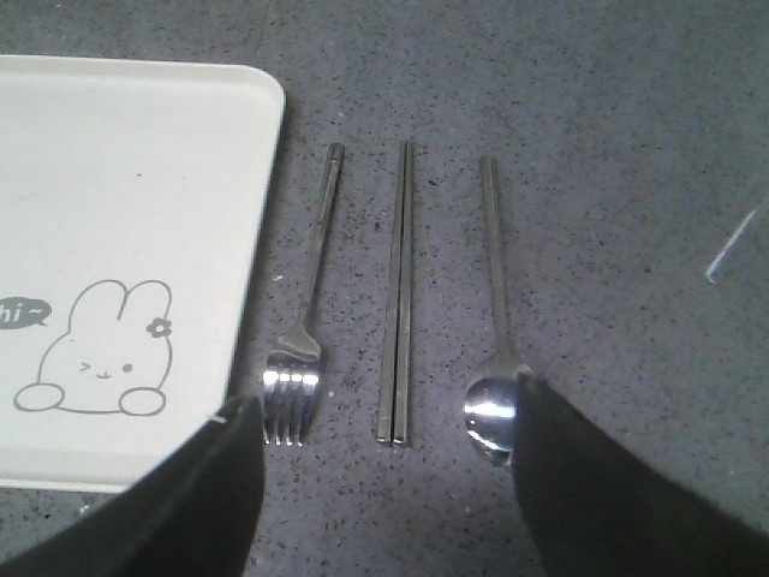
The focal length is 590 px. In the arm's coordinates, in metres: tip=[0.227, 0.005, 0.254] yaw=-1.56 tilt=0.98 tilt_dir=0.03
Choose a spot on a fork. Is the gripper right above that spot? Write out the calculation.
Fork: at (292, 372)
Spot straight below the gripper: (407, 568)
Error right in the picture ≈ -0.050 m
Error up in the picture ≈ 0.083 m
Picture right, in the arm's axes = (cos(yaw), sin(yaw)) = (cos(-1.56), sin(-1.56)) = (0.011, -1.000)
Picture up, in the arm's axes = (-sin(yaw), cos(yaw)) = (1.000, 0.011)
Move = error right · picture right + error up · picture up = -0.050 · (0.011, -1.000) + 0.083 · (1.000, 0.011) = (0.082, 0.051) m
Target = tip + move = (0.227, 0.005) + (0.082, 0.051) = (0.309, 0.056) m
Distance to move = √(0.082² + 0.051²) = 0.097 m
Lined up (within 0.02 m)? 0.097 ≥ 0.02, so no
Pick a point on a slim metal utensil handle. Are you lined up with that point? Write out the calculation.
Slim metal utensil handle: at (489, 174)
Spot straight below the gripper: (407, 568)
Error right in the picture ≈ 0.056 m
Error up in the picture ≈ 0.206 m
Picture right, in the arm's axes = (cos(yaw), sin(yaw)) = (cos(-1.56), sin(-1.56)) = (0.011, -1.000)
Picture up, in the arm's axes = (-sin(yaw), cos(yaw)) = (1.000, 0.011)
Move = error right · picture right + error up · picture up = 0.056 · (0.011, -1.000) + 0.206 · (1.000, 0.011) = (0.207, -0.054) m
Target = tip + move = (0.227, 0.005) + (0.207, -0.054) = (0.434, -0.049) m
Distance to move = √(0.207² + (-0.054)²) = 0.214 m
Lined up (within 0.02 m)? 0.214 ≥ 0.02, so no
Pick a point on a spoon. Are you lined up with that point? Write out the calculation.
Spoon: at (489, 399)
Spot straight below the gripper: (407, 568)
Error right in the picture ≈ 0.041 m
Error up in the picture ≈ 0.070 m
Picture right, in the arm's axes = (cos(yaw), sin(yaw)) = (cos(-1.56), sin(-1.56)) = (0.011, -1.000)
Picture up, in the arm's axes = (-sin(yaw), cos(yaw)) = (1.000, 0.011)
Move = error right · picture right + error up · picture up = 0.041 · (0.011, -1.000) + 0.070 · (1.000, 0.011) = (0.070, -0.040) m
Target = tip + move = (0.227, 0.005) + (0.070, -0.040) = (0.297, -0.035) m
Distance to move = √(0.070² + (-0.040)²) = 0.081 m
Lined up (within 0.02 m)? 0.081 ≥ 0.02, so no
